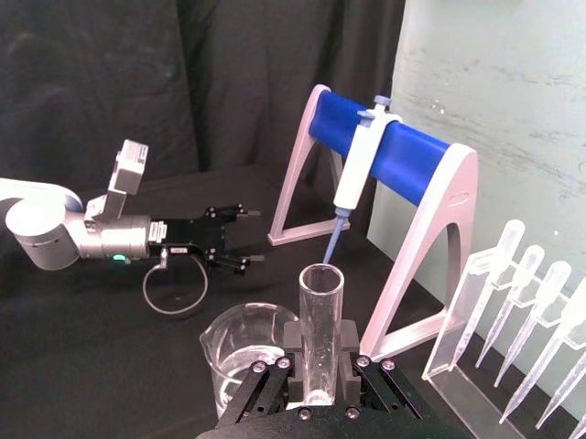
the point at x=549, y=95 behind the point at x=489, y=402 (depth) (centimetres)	20.9
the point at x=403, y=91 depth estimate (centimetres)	90.6
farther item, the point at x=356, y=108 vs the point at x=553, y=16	point at x=553, y=16
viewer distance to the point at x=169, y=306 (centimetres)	52.0
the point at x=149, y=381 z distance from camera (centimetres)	42.0
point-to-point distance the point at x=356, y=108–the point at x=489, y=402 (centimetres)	38.9
